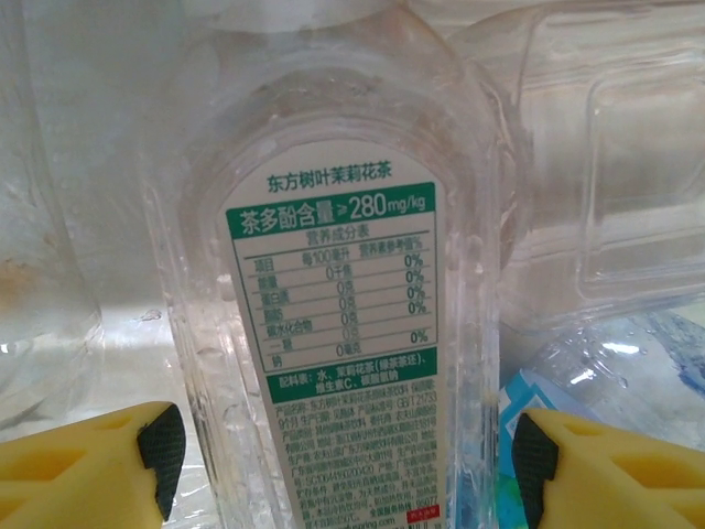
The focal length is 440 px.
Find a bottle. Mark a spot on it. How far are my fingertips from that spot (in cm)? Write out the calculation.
Where the fingertips would meet: at (348, 426), depth: about 9.4 cm
Bottle: at (310, 380), depth: about 6.6 cm
Ahead = object depth - fingertip depth = 6.6 - 9.4 = -2.8 cm
Right of the fingertips: about -0.6 cm
Down from the fingertips: about -1.7 cm
Distance = sqrt(ahead^2 + right^2 + down^2) = sqrt((-2.8)^2 + (-0.6)^2 + (-1.7)^2) = 3.3 cm
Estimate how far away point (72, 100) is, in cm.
10.1
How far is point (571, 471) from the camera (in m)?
0.072
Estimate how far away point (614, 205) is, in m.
0.132
